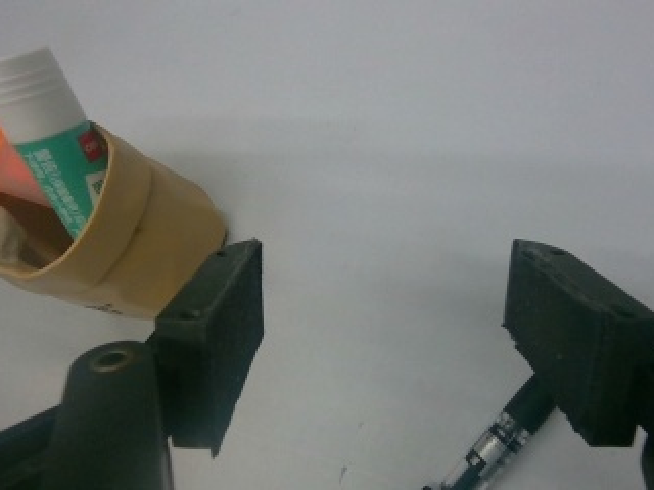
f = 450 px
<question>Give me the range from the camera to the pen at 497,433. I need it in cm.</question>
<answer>14.1 centimeters.</answer>
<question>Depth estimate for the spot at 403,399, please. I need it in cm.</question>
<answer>16.7 centimeters.</answer>
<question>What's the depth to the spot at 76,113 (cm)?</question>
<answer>15.9 centimeters.</answer>
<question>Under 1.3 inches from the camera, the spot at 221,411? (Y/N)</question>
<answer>N.</answer>
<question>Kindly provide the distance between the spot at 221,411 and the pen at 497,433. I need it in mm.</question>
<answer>104 millimeters.</answer>
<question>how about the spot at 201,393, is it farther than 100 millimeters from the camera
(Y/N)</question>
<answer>N.</answer>
